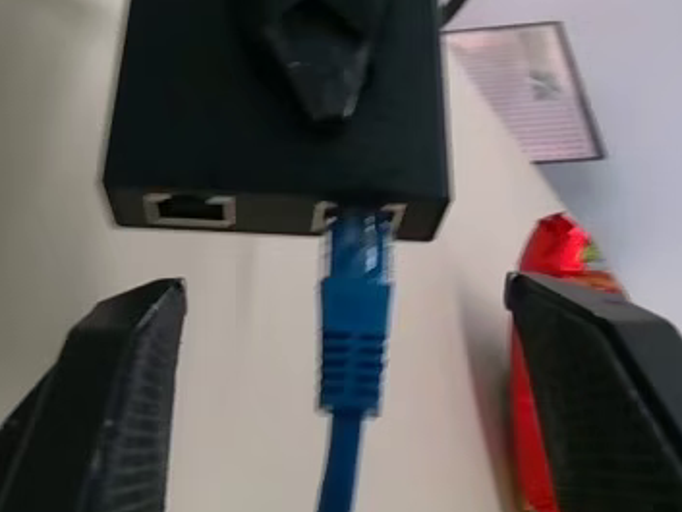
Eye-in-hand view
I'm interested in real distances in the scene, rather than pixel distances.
Pixel column 97, row 377 and pixel column 151, row 165: distance?
Answer: 1.7 in
How far away from the viewer does pixel column 151, row 165 sit?
Answer: 4.3 in
Which sits in front relative to the camera, pixel column 312, row 132 or pixel column 47, row 439?
Answer: pixel column 47, row 439
What is the depth value of pixel column 341, row 174?
Answer: 4.4 in
Which one is more distant from the lens: pixel column 97, row 377 or pixel column 116, row 130?
Answer: pixel column 116, row 130
